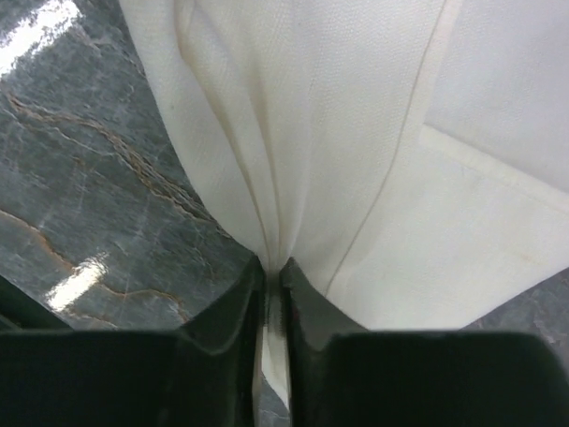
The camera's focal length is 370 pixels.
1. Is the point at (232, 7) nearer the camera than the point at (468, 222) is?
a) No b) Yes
b
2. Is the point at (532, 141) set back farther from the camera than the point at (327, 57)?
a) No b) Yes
b
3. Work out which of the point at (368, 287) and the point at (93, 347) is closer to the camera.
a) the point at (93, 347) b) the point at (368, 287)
a
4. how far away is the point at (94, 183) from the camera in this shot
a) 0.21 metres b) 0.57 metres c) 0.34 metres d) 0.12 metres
d
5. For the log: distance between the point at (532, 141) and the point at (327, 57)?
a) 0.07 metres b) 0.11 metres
b
